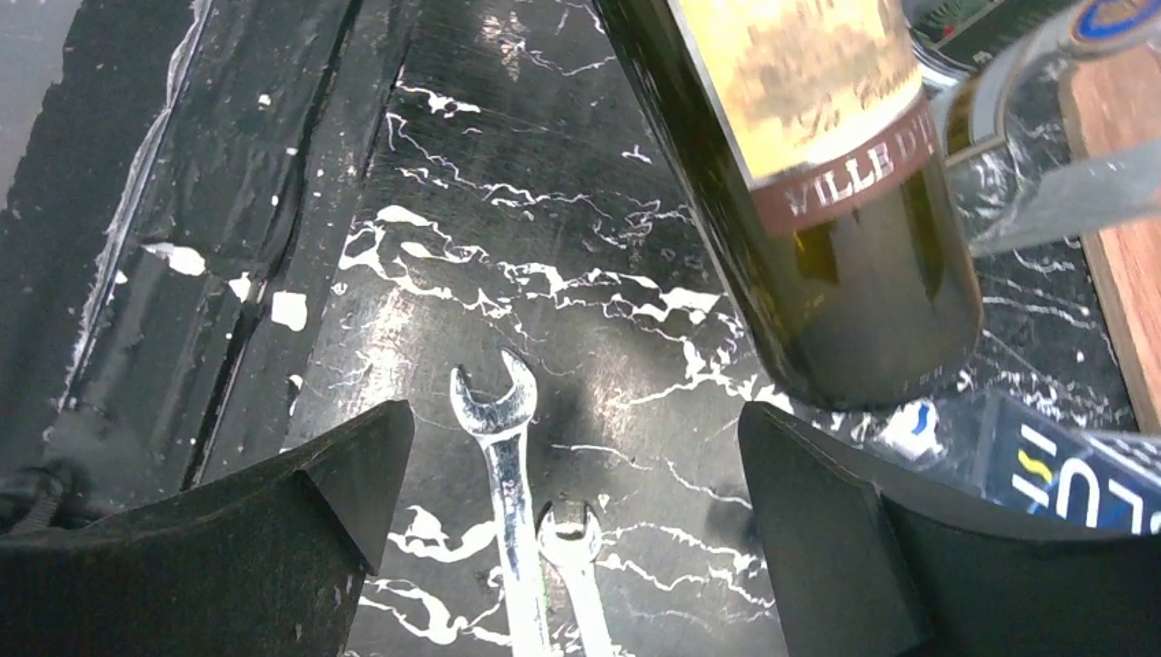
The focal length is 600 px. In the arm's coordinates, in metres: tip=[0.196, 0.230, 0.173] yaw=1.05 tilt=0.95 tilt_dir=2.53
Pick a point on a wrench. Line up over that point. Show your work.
Wrench: at (493, 420)
Going straight down, the gripper lands at: (533, 394)
Offset right in the image ≈ -0.020 m
Offset up in the image ≈ -0.013 m
Image right, in the arm's axes = (cos(yaw), sin(yaw)) = (cos(1.05), sin(1.05)) = (0.498, 0.867)
Image up, in the arm's axes = (-sin(yaw), cos(yaw)) = (-0.867, 0.498)
Move = offset right * image right + offset up * image up = -0.020 * (0.498, 0.867) + (-0.013) * (-0.867, 0.498) = (0.001, -0.024) m
New position = tip + move = (0.196, 0.230) + (0.001, -0.024) = (0.197, 0.206) m
Length of the move = sqrt(0.001^2 + (-0.024)^2) = 0.024 m
Lined up before moving (within 0.02 m)? 0.024 >= 0.02, so no
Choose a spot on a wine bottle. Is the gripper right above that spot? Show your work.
Wine bottle: at (775, 82)
Going straight down, the gripper lands at: (533, 394)
Offset right in the image ≈ 0.046 m
Offset up in the image ≈ 0.078 m
Image right, in the arm's axes = (cos(yaw), sin(yaw)) = (cos(1.05), sin(1.05)) = (0.498, 0.867)
Image up, in the arm's axes = (-sin(yaw), cos(yaw)) = (-0.867, 0.498)
Move = offset right * image right + offset up * image up = 0.046 * (0.498, 0.867) + 0.078 * (-0.867, 0.498) = (-0.045, 0.079) m
New position = tip + move = (0.196, 0.230) + (-0.045, 0.079) = (0.151, 0.309) m
Length of the move = sqrt((-0.045)^2 + 0.079^2) = 0.091 m
Lined up (within 0.02 m)? 0.091 >= 0.02, so no
